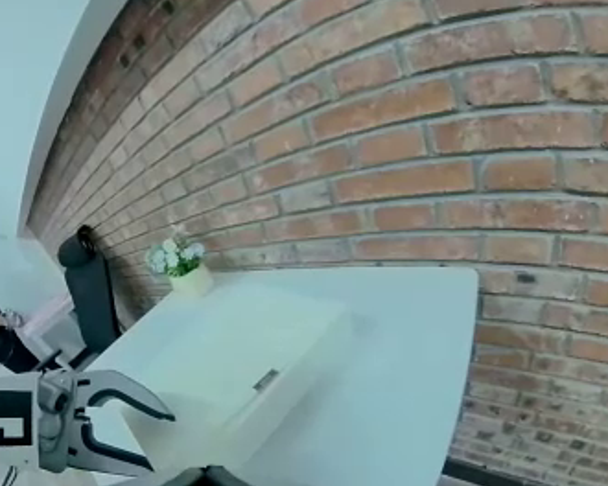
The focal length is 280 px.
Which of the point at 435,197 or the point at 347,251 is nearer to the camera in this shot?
the point at 435,197

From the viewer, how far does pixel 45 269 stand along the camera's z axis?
73.70 inches

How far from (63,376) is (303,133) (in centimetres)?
53.0

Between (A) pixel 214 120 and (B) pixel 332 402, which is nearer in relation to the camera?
(B) pixel 332 402

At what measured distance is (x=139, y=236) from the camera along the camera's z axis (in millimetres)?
966

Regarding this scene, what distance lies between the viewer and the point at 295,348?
1.144 feet

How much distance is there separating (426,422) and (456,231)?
32.8 centimetres

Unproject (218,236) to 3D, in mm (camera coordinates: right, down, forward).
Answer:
(-233, -25, 771)

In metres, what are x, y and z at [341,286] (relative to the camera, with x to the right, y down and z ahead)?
(0.076, 0.083, 0.573)

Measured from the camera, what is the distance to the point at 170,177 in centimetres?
73.6

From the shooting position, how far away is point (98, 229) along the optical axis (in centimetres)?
110.8

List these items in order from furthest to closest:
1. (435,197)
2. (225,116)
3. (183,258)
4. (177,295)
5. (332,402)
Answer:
(177,295), (183,258), (225,116), (435,197), (332,402)

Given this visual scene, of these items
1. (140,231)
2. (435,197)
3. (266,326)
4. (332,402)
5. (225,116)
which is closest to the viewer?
(332,402)

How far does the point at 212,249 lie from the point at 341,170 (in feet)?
1.478

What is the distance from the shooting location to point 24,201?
1.146m

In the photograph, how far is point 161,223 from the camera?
2.833 ft

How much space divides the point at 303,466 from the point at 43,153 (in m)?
1.342

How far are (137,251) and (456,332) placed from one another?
111.8cm

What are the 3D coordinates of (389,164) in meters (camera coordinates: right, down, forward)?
(0.142, -0.131, 0.500)

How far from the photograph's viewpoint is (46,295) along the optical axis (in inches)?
72.21

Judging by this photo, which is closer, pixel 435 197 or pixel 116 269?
pixel 435 197

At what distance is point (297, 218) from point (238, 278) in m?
0.250

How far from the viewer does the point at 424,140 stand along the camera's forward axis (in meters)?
0.458
